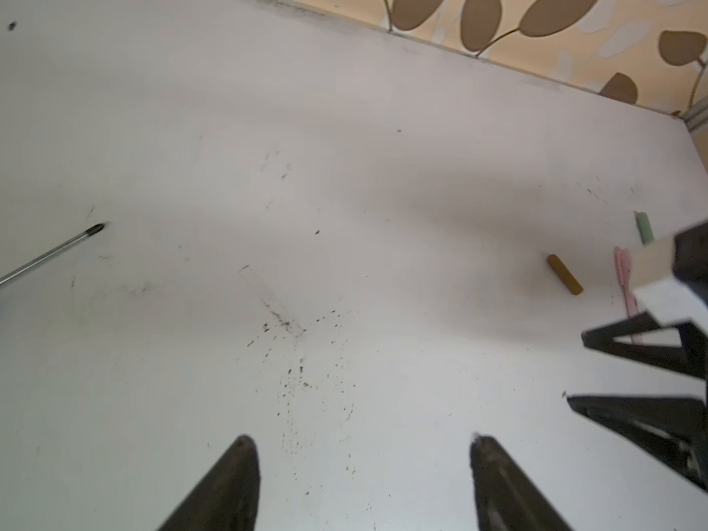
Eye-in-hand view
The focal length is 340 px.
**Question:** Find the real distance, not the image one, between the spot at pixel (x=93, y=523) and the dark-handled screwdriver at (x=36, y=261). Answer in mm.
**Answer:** around 199 mm

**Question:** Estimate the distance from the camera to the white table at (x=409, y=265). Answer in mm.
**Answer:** around 384 mm

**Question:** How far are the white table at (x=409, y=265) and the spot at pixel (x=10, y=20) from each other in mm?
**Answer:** around 489 mm

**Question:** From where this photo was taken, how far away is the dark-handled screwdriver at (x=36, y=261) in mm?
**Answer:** around 294 mm

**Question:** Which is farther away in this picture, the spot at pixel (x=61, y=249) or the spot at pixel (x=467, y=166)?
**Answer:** the spot at pixel (x=467, y=166)

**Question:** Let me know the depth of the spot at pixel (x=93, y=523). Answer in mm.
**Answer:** around 249 mm

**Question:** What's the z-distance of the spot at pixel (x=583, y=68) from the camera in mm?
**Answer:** around 601 mm

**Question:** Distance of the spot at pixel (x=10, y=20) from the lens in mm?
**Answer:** around 370 mm

